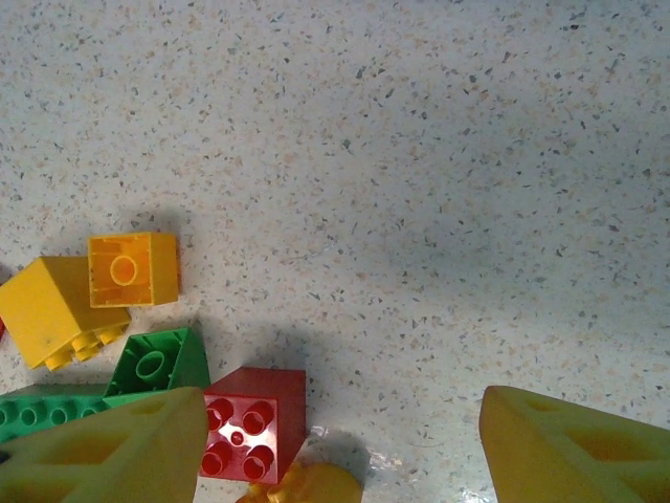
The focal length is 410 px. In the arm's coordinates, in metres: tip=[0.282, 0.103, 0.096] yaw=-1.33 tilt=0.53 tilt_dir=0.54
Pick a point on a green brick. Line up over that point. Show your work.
Green brick: pixel (158, 365)
Where the gripper would land: (375, 344)
Offset right in the picture ≈ -0.096 m
Offset up in the picture ≈ -0.010 m
Picture right, in the arm's axes = (cos(yaw), sin(yaw)) = (cos(-1.33), sin(-1.33)) = (0.238, -0.971)
Picture up, in the arm's axes = (-sin(yaw), cos(yaw)) = (0.971, 0.238)
Move = offset right × picture right + offset up × picture up = -0.096 × (0.238, -0.971) + (-0.010) × (0.971, 0.238) = (-0.033, 0.091) m
Target = tip + move = (0.282, 0.103) + (-0.033, 0.091) = (0.249, 0.194) m
Length of the move = √((-0.033)² + 0.091²) = 0.097 m
Lined up before the move (within 0.02 m)? 0.097 ≥ 0.02, so no
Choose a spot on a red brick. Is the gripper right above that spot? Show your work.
Red brick: pixel (257, 420)
Where the gripper would land: (375, 344)
Offset right in the picture ≈ -0.040 m
Offset up in the picture ≈ -0.023 m
Picture right, in the arm's axes = (cos(yaw), sin(yaw)) = (cos(-1.33), sin(-1.33)) = (0.238, -0.971)
Picture up, in the arm's axes = (-sin(yaw), cos(yaw)) = (0.971, 0.238)
Move = offset right × picture right + offset up × picture up = -0.040 × (0.238, -0.971) + (-0.023) × (0.971, 0.238) = (-0.032, 0.033) m
Target = tip + move = (0.282, 0.103) + (-0.032, 0.033) = (0.250, 0.136) m
Length of the move = √((-0.032)² + 0.033²) = 0.046 m
Lined up (within 0.02 m)? 0.046 ≥ 0.02, so no
